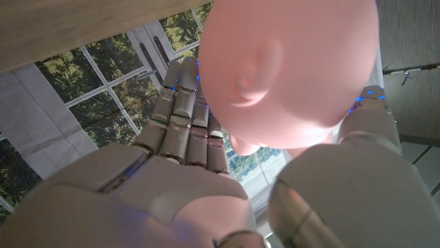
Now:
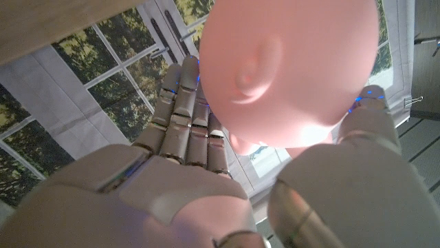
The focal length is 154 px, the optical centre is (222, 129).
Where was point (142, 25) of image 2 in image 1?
[131, 48]
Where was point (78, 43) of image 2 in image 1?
[63, 62]
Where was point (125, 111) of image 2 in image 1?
[107, 130]
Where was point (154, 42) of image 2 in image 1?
[142, 64]
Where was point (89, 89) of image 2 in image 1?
[70, 108]
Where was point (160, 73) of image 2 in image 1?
[146, 94]
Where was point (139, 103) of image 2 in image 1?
[123, 123]
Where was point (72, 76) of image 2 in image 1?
[53, 94]
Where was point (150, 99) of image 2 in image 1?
[134, 119]
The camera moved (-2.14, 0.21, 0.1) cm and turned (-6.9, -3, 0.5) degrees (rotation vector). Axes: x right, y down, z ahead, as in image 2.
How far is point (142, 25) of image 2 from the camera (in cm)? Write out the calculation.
In image 1: (131, 48)
Lens distortion: small, but non-square pixels can throw off triangulation
Depth ≈ 43.3 cm
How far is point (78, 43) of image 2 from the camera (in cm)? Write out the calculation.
In image 1: (63, 62)
Lens distortion: small, but non-square pixels can throw off triangulation
Depth ≈ 40.8 cm
